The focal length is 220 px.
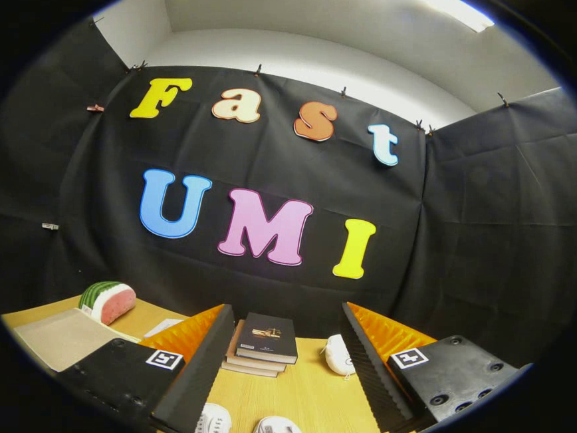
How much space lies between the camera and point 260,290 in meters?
0.884

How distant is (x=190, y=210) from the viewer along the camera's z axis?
87.3 cm

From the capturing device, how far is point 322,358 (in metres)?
0.606

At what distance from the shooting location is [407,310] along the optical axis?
0.905m

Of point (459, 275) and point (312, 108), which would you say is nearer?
point (459, 275)

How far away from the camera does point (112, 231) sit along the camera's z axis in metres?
0.783

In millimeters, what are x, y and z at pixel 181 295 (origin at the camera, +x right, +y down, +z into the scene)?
(-470, 398, 820)

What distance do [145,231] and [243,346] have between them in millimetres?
705

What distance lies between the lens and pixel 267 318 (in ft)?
2.266

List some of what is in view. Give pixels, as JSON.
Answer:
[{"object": "beige flat sheet", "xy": [62, 337]}, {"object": "watermelon slice", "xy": [109, 300]}, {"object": "wooden table", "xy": [312, 394]}]

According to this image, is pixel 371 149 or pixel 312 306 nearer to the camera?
pixel 312 306

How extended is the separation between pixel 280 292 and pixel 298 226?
34.2 centimetres

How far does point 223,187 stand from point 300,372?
868 millimetres

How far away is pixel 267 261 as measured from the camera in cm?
90.5

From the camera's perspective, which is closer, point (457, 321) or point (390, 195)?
point (457, 321)

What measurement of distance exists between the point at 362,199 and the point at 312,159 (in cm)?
32.7

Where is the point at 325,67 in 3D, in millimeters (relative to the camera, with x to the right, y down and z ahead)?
(251, -1187, 1157)

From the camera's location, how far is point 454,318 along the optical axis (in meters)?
0.652
